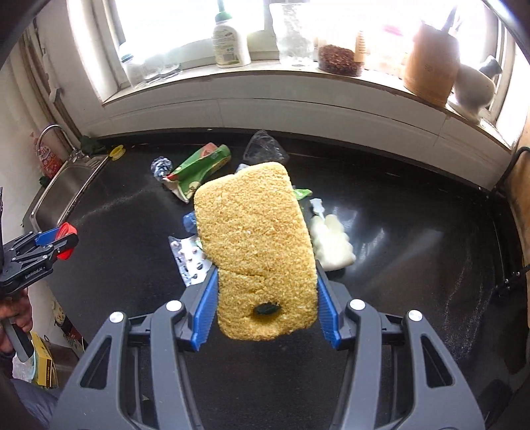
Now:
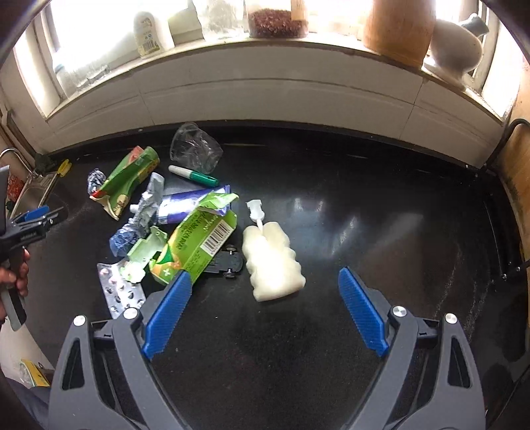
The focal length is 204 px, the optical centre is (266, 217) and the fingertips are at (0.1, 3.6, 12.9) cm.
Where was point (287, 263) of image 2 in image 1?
[343, 244]
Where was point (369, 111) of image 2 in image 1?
[403, 138]
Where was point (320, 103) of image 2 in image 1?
[367, 129]
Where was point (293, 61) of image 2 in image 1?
[351, 94]
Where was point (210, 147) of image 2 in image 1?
[281, 153]
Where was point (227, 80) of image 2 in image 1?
[296, 101]
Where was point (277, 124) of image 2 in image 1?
[332, 142]
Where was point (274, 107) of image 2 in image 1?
[331, 128]
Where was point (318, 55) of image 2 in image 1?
[370, 92]
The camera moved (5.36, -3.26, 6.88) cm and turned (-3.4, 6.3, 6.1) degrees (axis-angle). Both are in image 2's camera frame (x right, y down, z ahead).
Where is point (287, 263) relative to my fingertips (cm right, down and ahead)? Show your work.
Same point in image 1: (343, 244)
Lens distortion: small
Without the rotation = (343, 244) rotated by (3.4, -6.3, -6.1) degrees = (320, 224)
Parallax in y = 224 - 263 = -39 px
Pixels from centre = 224 - 217 = 7 px
Depth = (focal length × move down - pixels from centre × move ahead) / parallax = (204 × (-3.26) - 7 × 6.88) / (-39) = (-665.04 - 48.16) / (-39) = -713.2 / (-39) = 18.3 cm
Right of the camera ≈ 1.9 cm
Down from the camera ≈ 4.3 cm
From the fingertips = (right, down, depth) - fingertips = (1.9, 4.3, 18.3) - (0.1, 3.6, 12.9) = (1.8, 0.7, 5.4) cm
Would the fingertips close on that exact spot? no
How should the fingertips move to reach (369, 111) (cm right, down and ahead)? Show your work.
Same point in image 1: (403, 138)
Lens distortion: too large to triangulate
Estimated depth ≈ 24.3 cm
Right of the camera ≈ 15.2 cm
Down from the camera ≈ -15.6 cm
From the fingertips = (right, down, depth) - fingertips = (15.2, -15.6, 24.3) - (0.1, 3.6, 12.9) = (15.1, -19.2, 11.4) cm
Would the fingertips close on that exact spot? no
